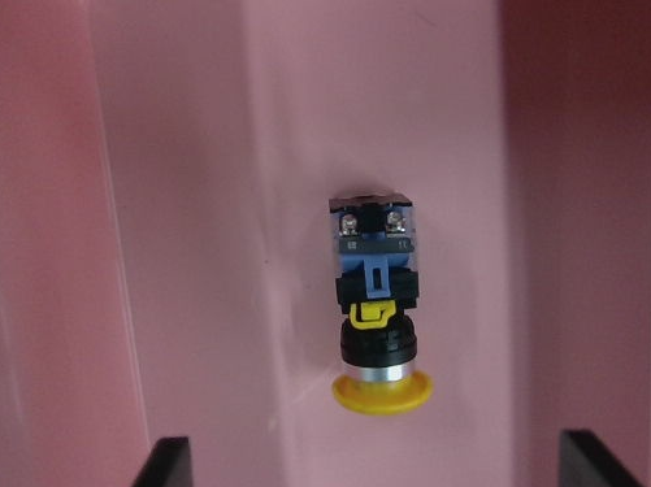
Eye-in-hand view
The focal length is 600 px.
> What's the distance from my viewpoint to the point at column 8, row 182?
[a] 2.4 cm [b] 9.1 cm [c] 17.8 cm [d] 4.6 cm
[c]
> What's the distance from my viewpoint to the pink tray at column 39, row 243?
[a] 2.4 cm [b] 9.7 cm [c] 4.9 cm [d] 19.4 cm
[d]
> What's the distance from my viewpoint to the button at column 382, row 313?
[a] 44.5 cm [b] 21.3 cm
[b]
> What's the distance from my viewpoint to the point at column 172, row 414?
[a] 42.3 cm [b] 16.0 cm [c] 26.0 cm
[c]
> What's the distance from my viewpoint to the point at column 293, row 325?
[a] 13.9 cm [b] 25.3 cm [c] 46.1 cm [d] 7.6 cm
[b]
> What's the distance from my viewpoint to the point at column 99, row 34?
[a] 15.4 cm [b] 23.0 cm
[b]
